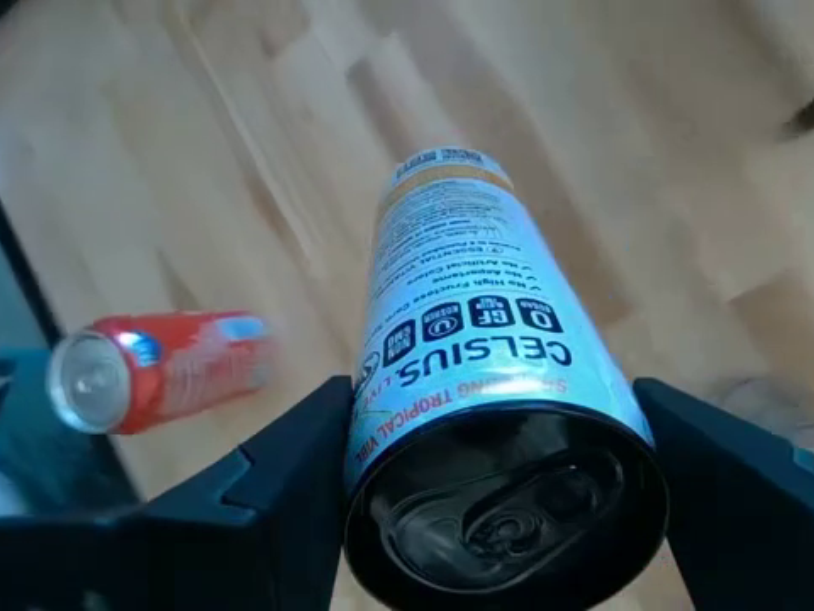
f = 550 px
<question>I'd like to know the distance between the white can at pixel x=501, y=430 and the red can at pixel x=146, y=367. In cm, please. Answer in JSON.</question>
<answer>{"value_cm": 26.8}</answer>
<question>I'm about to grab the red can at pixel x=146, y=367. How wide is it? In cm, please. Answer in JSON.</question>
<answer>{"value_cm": 6.3}</answer>
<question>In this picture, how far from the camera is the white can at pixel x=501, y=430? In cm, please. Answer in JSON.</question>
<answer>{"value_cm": 8.2}</answer>
